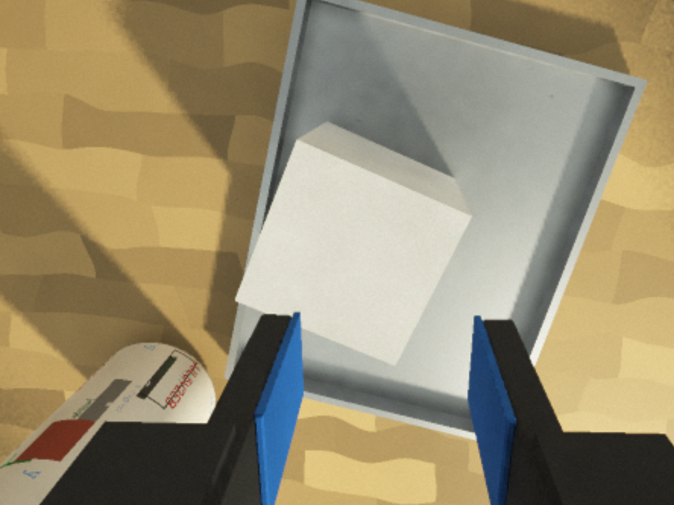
**Estimate how far from the lens the can at 46,455 is. Give it in cm. A rough figure will do.**
about 17 cm

**What's the length of the vector from the surface at 8,381 to the can at 46,455 in cm? A rough figure will do.**
about 11 cm

**Camera-to-tray at 474,132 range in cm? A rough figure will do.**
about 19 cm

